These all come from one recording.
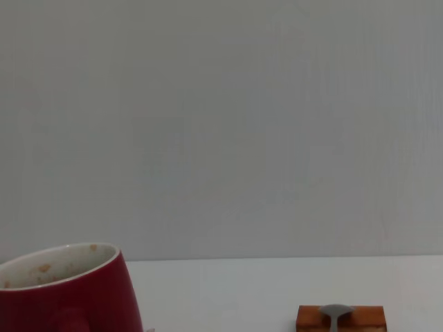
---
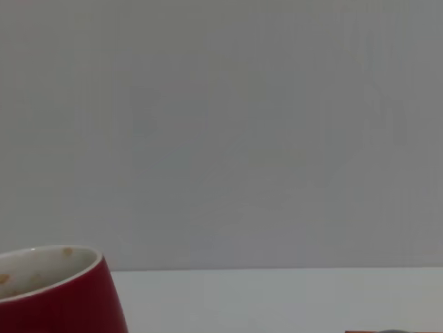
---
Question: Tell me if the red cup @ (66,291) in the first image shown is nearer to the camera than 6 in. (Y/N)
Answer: N

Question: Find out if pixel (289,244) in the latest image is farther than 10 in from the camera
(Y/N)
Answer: Y

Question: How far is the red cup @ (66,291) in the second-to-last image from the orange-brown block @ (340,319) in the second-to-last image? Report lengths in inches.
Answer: 7 in

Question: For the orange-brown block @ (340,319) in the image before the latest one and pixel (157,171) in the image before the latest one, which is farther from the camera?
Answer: Pixel (157,171) in the image before the latest one

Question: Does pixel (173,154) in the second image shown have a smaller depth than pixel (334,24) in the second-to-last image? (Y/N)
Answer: N

